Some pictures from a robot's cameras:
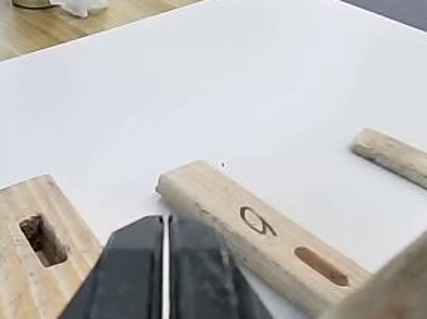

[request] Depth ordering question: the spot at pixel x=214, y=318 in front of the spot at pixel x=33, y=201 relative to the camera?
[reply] Yes
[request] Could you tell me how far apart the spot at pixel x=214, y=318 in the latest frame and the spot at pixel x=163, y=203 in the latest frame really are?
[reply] 18.0 cm
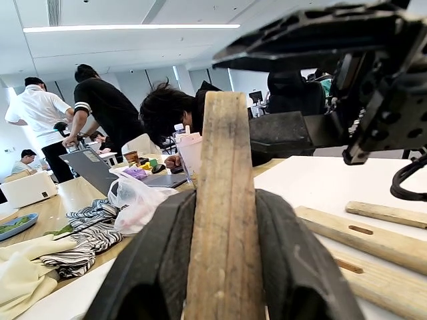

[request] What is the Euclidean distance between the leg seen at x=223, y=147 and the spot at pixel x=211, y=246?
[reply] 5.0 cm
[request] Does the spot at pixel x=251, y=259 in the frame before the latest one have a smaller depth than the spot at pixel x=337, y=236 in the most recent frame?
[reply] Yes
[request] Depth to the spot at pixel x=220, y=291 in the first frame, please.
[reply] 6.8 cm
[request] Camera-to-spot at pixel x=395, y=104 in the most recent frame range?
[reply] 11.2 cm
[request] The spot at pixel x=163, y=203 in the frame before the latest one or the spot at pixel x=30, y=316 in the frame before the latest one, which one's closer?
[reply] The spot at pixel x=30, y=316 in the frame before the latest one
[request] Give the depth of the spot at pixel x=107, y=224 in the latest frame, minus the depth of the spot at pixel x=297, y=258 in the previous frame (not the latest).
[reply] 30.0 cm
